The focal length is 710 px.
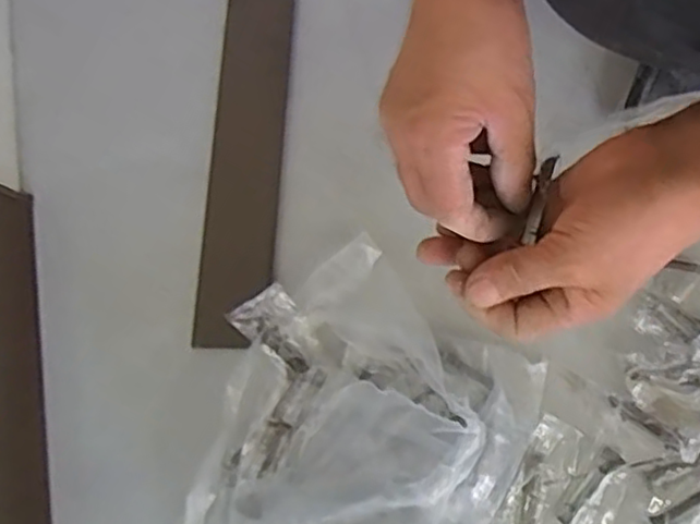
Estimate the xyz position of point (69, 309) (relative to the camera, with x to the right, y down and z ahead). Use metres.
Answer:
(-0.206, 0.033, 0.575)

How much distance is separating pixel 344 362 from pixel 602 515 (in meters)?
0.207

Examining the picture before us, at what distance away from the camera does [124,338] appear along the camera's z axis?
0.562 metres

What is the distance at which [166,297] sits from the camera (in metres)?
0.572

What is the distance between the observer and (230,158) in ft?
1.904

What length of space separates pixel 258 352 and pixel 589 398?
0.776 ft

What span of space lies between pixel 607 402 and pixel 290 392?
223 mm

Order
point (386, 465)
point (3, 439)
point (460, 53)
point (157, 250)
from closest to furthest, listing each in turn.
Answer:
point (460, 53)
point (386, 465)
point (3, 439)
point (157, 250)

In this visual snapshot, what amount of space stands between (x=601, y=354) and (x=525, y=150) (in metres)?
0.230

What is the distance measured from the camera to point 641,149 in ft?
1.009

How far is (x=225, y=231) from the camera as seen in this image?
22.40 inches

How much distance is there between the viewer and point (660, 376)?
1.568 ft

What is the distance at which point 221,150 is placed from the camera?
1.918ft

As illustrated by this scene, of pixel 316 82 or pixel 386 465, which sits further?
pixel 316 82

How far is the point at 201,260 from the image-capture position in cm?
57.4

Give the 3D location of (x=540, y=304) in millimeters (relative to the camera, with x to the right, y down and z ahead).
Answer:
(98, 21, 354)

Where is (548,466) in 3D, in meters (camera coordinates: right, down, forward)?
(0.141, 0.143, 0.497)

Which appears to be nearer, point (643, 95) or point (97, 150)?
point (643, 95)

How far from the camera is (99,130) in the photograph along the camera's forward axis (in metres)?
0.639

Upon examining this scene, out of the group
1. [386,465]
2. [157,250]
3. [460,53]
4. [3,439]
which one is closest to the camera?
[460,53]

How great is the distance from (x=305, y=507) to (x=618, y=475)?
212 mm

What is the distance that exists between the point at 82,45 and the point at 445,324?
407 millimetres
